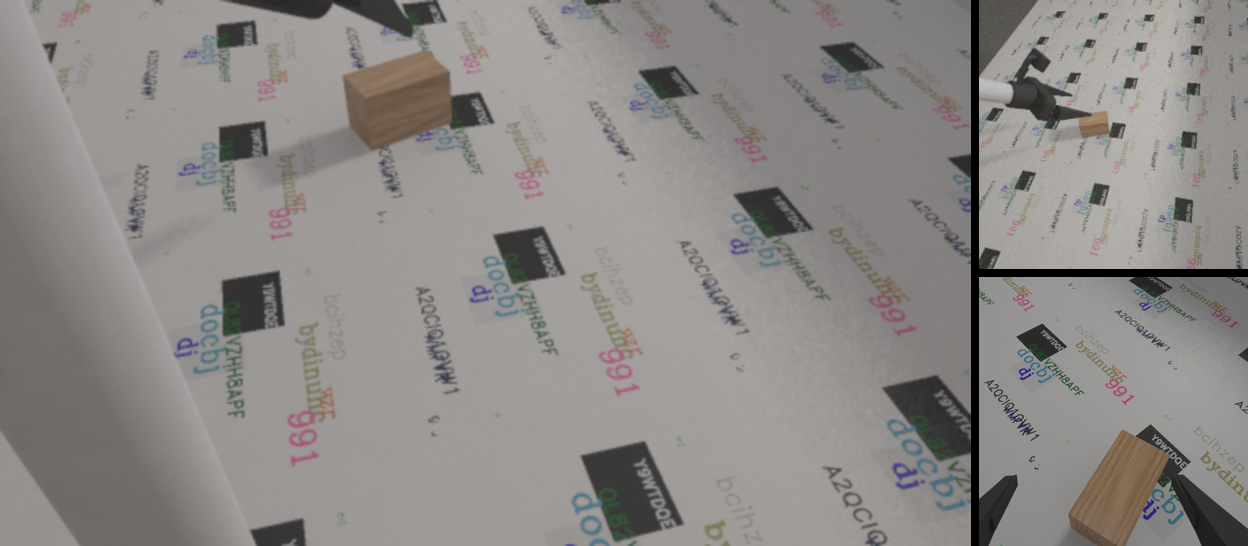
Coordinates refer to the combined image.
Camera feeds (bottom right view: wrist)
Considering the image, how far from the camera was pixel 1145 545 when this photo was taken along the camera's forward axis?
0.792ft

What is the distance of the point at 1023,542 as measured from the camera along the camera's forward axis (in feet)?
0.766

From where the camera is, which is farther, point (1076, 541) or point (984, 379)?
point (984, 379)

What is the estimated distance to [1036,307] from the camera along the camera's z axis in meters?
0.395

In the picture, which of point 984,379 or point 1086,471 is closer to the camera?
point 1086,471

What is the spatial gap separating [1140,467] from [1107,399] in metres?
0.114

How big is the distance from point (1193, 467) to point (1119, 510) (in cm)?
10.9

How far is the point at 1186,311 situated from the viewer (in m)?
0.413

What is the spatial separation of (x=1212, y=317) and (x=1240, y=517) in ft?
0.887

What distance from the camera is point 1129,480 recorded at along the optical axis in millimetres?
217

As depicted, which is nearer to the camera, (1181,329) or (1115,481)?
(1115,481)

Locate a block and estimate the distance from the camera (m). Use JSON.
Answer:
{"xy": [1118, 491], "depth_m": 0.212}

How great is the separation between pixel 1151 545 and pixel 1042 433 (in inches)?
5.70

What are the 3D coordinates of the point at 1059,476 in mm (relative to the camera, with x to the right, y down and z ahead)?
(-51, 61, 267)

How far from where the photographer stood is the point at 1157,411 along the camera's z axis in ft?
1.037

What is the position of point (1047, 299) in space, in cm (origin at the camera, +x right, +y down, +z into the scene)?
(-9.4, -15.9, 40.5)

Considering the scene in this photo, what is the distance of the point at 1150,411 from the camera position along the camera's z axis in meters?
0.315

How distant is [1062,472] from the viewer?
0.883 feet
